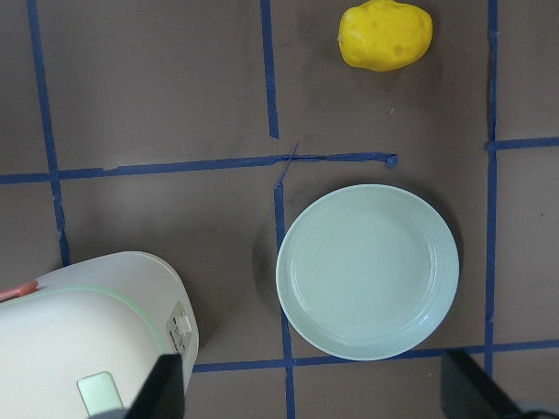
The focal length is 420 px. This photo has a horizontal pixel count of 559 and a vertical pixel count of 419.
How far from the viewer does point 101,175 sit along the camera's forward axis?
1.533 ft

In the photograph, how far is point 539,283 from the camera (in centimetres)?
49.0

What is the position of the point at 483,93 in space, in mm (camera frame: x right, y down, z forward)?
(220, -124, 453)

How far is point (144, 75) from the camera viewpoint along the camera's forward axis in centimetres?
44.9

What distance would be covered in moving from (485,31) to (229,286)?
39.2cm

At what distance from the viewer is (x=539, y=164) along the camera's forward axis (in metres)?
0.466

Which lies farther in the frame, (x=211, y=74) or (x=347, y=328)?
(x=347, y=328)

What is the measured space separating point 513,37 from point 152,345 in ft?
1.522

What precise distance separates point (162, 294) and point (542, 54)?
0.462 meters

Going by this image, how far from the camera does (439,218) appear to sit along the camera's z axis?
0.454m

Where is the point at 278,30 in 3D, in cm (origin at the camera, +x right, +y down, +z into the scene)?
(-0.1, -18.7, 44.1)

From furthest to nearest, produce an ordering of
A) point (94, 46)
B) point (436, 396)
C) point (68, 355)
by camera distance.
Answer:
point (436, 396), point (94, 46), point (68, 355)

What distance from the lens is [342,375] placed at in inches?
20.02

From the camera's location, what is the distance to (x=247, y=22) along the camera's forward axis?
0.440 meters

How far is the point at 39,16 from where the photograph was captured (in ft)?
1.436

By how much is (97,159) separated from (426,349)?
436 mm

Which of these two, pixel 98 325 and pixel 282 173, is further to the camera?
pixel 282 173

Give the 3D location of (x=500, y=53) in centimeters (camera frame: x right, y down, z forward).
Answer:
(23.5, -16.6, 44.6)

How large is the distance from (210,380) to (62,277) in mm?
227

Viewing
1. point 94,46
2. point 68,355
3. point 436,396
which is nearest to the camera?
point 68,355

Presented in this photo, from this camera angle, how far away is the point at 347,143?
0.462 m

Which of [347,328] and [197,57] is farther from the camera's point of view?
[347,328]

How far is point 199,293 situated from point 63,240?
6.46 inches
